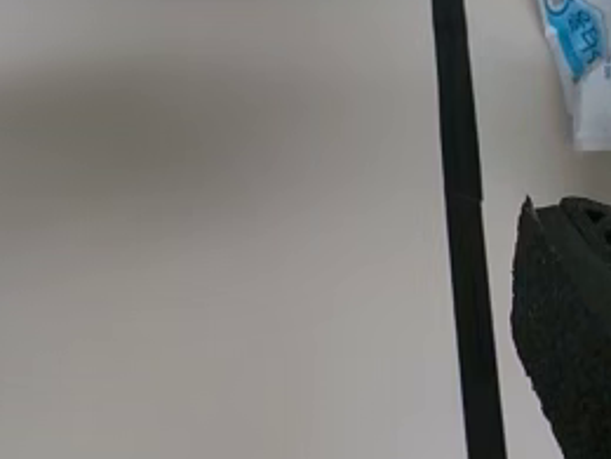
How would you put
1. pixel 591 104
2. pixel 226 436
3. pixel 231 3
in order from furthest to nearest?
1. pixel 231 3
2. pixel 591 104
3. pixel 226 436

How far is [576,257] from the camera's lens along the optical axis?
9.9cm

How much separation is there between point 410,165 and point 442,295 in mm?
70

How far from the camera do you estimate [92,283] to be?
0.45 meters

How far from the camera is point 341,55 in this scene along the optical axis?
50.1 cm

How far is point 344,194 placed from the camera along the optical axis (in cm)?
47.2

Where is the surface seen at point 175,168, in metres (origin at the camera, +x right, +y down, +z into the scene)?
(-0.067, -0.032, 0.471)

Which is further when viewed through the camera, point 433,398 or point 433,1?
point 433,1

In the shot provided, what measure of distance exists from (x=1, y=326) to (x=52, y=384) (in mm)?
39

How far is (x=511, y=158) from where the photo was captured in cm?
48.5

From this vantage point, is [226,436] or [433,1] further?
[433,1]

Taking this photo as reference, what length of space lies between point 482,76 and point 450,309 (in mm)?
133

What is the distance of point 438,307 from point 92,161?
18.8cm

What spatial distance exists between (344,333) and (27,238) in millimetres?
162

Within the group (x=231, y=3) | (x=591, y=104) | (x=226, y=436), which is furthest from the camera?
(x=231, y=3)

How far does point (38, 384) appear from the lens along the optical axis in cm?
42.8

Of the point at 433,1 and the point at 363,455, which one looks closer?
the point at 363,455

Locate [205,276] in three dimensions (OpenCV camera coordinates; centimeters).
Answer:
(-4.9, 2.2, 45.2)

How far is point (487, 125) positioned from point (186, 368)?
0.20 meters

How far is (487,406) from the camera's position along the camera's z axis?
438 millimetres

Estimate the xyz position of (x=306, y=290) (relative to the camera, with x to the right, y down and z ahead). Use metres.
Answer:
(0.000, 0.029, 0.453)

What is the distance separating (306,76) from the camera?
495 millimetres

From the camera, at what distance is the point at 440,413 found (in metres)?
0.44
